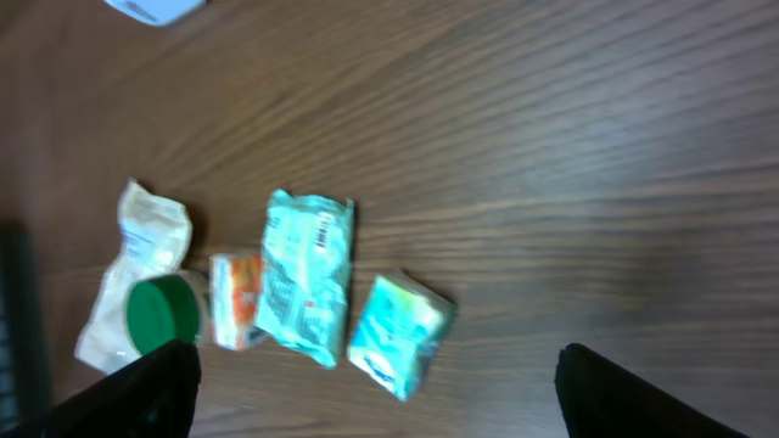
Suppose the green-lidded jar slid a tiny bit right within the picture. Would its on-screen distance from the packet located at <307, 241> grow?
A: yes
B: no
B

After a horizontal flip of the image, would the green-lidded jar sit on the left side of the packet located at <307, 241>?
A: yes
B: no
B

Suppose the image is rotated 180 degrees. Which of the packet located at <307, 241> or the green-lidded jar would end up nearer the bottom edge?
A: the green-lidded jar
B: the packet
B

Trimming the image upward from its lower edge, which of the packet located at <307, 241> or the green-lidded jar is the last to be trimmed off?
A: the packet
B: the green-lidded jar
A

